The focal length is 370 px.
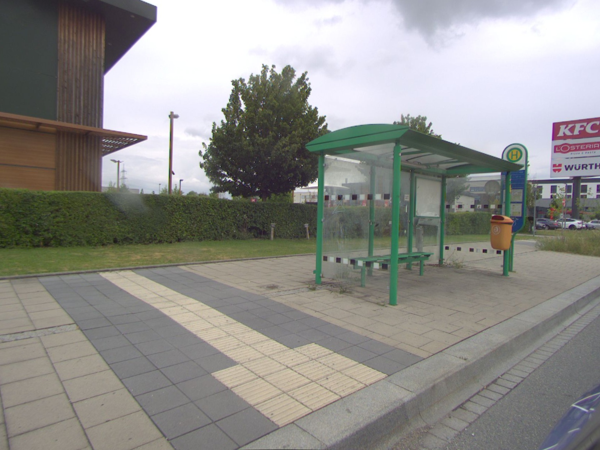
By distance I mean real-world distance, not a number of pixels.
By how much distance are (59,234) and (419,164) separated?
8838mm

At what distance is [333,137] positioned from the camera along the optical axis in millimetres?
6108

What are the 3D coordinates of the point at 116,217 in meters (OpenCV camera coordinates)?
(-5.12, -0.21, 10.17)

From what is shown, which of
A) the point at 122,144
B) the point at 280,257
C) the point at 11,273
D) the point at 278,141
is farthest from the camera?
the point at 122,144

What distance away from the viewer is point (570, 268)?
32.0 ft

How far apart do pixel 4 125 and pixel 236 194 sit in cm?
869

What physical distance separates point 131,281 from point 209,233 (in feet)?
20.7

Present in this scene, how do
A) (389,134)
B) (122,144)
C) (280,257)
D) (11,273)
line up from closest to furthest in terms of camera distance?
(389,134)
(11,273)
(280,257)
(122,144)

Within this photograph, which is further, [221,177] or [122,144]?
[122,144]

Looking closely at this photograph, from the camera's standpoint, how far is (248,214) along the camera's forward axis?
13165 millimetres

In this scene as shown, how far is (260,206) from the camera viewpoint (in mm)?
13368

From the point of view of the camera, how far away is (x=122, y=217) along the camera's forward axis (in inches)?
401

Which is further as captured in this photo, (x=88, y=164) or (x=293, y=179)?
(x=88, y=164)

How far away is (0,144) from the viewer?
13.0 meters

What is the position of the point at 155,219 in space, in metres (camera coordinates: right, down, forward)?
(-4.27, -0.17, 10.82)

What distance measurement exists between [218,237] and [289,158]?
11.4 feet

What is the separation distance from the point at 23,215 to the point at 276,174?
739cm

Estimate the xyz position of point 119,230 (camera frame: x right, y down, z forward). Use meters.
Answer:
(-5.02, 0.14, 10.14)

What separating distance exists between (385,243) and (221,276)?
311 inches

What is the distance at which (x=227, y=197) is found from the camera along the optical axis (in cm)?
1252

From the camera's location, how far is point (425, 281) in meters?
7.01

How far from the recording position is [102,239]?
9894 mm

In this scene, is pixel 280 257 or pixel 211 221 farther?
pixel 211 221
